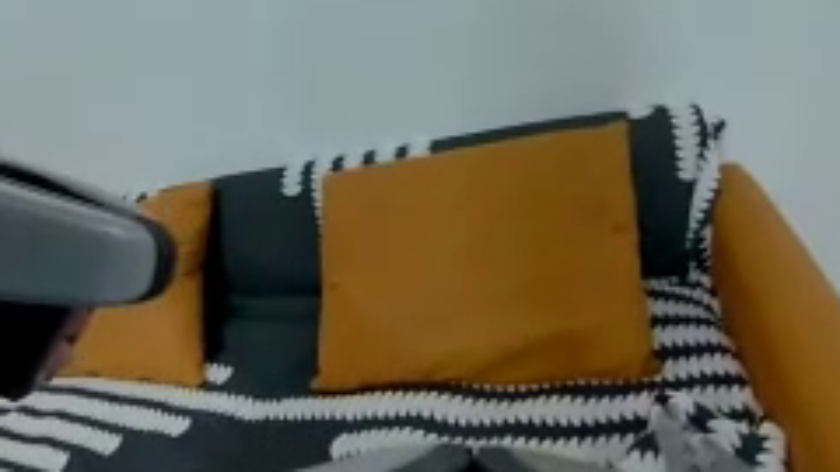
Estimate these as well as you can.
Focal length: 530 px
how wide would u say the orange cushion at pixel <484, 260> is 18.9 in.
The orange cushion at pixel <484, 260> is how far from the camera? 29.8 in.
